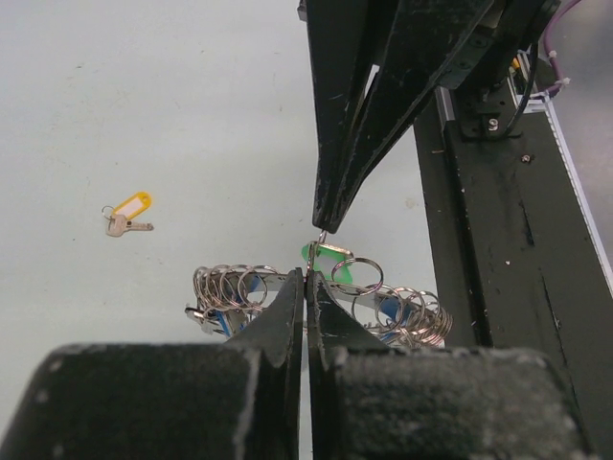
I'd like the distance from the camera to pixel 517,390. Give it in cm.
3.2
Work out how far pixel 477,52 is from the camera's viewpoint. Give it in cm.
14.2
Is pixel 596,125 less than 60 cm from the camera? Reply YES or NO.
YES.
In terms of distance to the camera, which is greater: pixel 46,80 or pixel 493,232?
pixel 46,80
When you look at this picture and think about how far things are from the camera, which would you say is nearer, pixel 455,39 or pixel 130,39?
pixel 455,39
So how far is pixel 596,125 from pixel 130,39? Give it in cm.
64.2
